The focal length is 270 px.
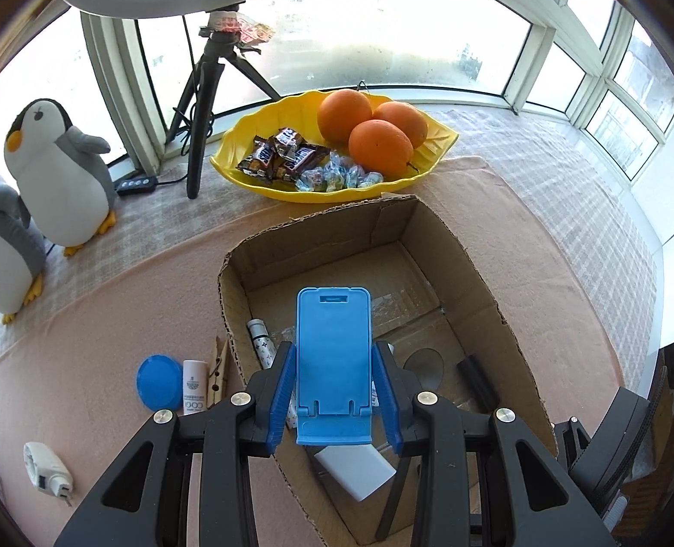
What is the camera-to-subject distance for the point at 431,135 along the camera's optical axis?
309mm

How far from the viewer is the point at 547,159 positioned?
0.43m

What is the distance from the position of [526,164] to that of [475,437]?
0.54 meters

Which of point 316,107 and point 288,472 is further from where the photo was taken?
point 316,107

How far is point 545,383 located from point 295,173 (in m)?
0.35

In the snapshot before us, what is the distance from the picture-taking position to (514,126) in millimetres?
483

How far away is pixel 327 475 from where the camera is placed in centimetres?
15.0

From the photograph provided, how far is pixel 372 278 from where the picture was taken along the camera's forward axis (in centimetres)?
23.0

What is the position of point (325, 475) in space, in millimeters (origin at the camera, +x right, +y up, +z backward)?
(-8, -146, -150)

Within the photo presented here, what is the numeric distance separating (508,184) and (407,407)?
39.9 cm

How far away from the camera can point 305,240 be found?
0.20 m

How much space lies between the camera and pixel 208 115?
0.725 feet

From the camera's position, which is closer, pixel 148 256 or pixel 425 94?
pixel 148 256

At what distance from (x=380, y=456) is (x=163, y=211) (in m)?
0.33

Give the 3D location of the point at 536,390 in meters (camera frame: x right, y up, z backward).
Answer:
(0.141, -0.082, -0.134)

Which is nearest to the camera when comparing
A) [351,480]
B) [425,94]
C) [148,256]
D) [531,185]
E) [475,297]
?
[351,480]

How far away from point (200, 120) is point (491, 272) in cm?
35.0

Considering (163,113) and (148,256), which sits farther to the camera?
(163,113)

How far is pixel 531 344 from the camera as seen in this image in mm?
216

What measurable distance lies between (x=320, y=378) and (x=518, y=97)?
2.844 ft

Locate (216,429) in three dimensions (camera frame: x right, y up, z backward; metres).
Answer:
(-0.034, -0.044, -0.060)

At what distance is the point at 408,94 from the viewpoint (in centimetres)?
42.4

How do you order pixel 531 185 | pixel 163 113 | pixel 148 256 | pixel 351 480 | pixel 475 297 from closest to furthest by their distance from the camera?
pixel 351 480
pixel 475 297
pixel 148 256
pixel 163 113
pixel 531 185
